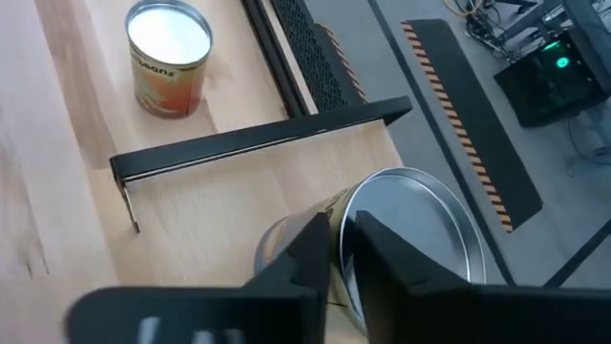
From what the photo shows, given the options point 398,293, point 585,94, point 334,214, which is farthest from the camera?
point 585,94

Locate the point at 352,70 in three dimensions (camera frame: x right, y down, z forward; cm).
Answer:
(23.4, -55.4, 165.4)

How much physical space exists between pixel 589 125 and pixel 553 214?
0.95m

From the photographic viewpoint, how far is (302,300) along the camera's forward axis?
3.5cm

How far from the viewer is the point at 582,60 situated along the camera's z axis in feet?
5.97

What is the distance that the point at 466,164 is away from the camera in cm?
179.3

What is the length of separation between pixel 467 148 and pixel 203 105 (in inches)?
72.06

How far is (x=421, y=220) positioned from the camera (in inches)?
4.80

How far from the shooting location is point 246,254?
17.8 cm

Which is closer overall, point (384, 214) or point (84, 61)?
point (384, 214)

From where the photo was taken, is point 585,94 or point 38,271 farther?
point 585,94

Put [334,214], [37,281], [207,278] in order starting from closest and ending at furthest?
[334,214]
[207,278]
[37,281]

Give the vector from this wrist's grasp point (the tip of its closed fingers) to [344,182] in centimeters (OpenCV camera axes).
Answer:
(1.4, -1.2, 11.2)

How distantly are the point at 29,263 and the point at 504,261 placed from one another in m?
1.97

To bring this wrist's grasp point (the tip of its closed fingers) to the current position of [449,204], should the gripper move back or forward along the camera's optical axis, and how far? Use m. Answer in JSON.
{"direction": "forward", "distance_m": 0.020}

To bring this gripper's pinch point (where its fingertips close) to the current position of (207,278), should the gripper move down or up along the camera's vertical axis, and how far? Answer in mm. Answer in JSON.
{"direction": "down", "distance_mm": 38}

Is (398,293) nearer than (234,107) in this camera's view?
Yes

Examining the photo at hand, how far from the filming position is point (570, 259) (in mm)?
1940

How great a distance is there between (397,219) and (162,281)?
0.402ft

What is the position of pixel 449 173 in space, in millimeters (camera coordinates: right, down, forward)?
(777, -1, 1708)

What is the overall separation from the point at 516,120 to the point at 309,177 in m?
2.47

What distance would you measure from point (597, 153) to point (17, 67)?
3.23 meters

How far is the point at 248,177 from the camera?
0.19 m

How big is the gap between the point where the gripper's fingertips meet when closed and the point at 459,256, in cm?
5.5

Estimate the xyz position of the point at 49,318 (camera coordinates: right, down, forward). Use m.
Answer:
(-0.207, 0.116, 0.244)

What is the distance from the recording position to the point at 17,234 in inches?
9.92

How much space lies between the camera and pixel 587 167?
93.41 inches
